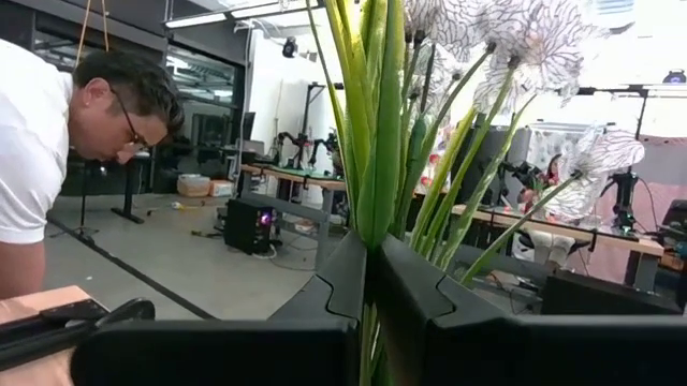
Operator: Give the depth of the surface at <156, 328> relative to the camera. Give it in meters. Leave out the unit.
Robot: 0.03
Operator: what depth is the surface at <180, 212> at
Give it in meters. Leave out the unit.
Robot: 4.46
Operator: Which is the closer of the two, the surface at <268, 309> or the surface at <257, 194>?
Robot: surface at <268, 309>
Operator: ok so the surface at <249, 266> and the surface at <275, 98>, which one is further away from the camera in this shot
Robot: surface at <275, 98>
Operator: In this picture, how far from the camera is the surface at <46, 298>? Give it in meters. Leave out the unit.
Robot: 0.53
Operator: Next, the distance between the surface at <156, 328> and the surface at <46, 298>. Give it in meters. Leave out the unit.
Robot: 0.68
Operator: I'd like to know the distance between the surface at <180, 212> and the surface at <275, 98>. Give it in meters. Leave out the unit.
Robot: 2.03
